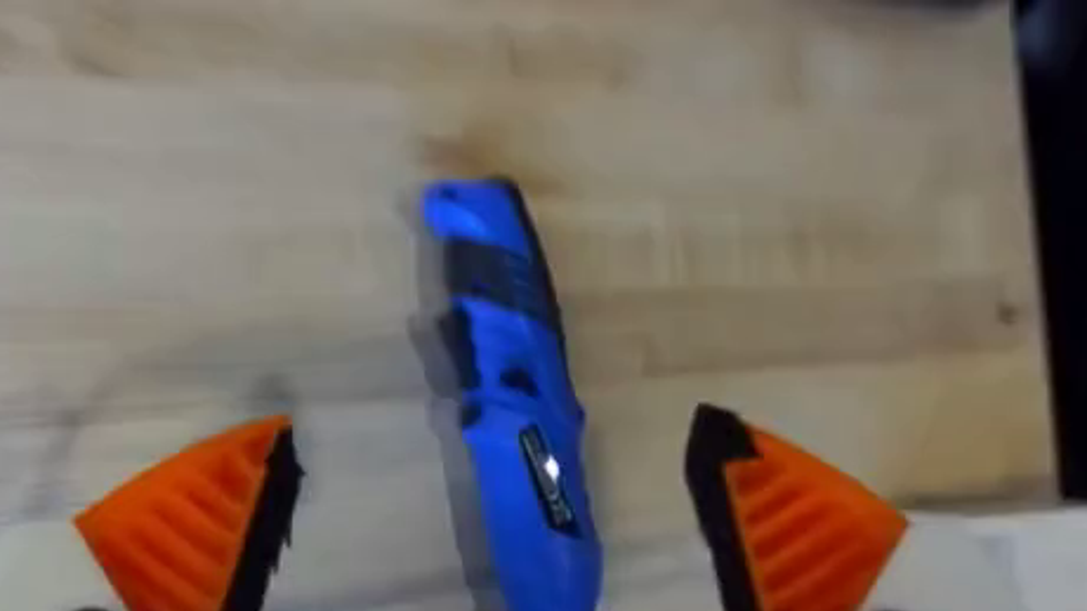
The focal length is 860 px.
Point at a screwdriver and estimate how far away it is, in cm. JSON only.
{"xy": [501, 322], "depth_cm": 35.3}
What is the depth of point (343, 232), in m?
0.367
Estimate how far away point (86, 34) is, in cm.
33.5
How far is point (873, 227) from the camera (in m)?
0.469
